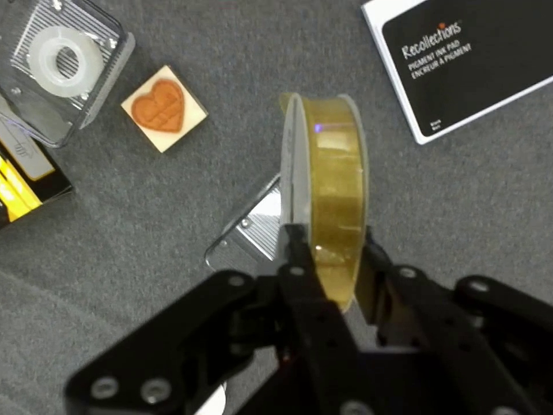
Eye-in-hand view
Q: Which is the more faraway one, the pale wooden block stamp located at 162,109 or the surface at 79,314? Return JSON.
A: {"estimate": "surface at 79,314"}
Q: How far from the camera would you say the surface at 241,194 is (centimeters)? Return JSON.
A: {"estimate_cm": 39.1}
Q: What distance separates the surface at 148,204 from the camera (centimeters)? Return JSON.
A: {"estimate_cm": 39.4}
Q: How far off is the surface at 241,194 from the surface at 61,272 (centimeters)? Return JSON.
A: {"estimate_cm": 20.0}
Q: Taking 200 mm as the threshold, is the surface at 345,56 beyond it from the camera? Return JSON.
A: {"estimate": true}
